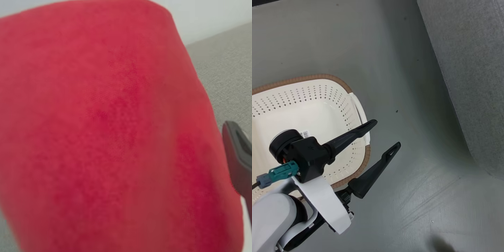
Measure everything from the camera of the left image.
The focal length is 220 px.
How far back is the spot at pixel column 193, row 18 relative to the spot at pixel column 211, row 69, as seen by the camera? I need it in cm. 12.1 centimeters
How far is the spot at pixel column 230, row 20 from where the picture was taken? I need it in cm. 45.6 centimeters
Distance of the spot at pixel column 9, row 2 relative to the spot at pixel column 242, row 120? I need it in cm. 34.1 centimeters
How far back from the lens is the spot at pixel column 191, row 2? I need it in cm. 40.6 centimeters
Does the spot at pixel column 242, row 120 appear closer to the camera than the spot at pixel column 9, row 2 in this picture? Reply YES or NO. YES
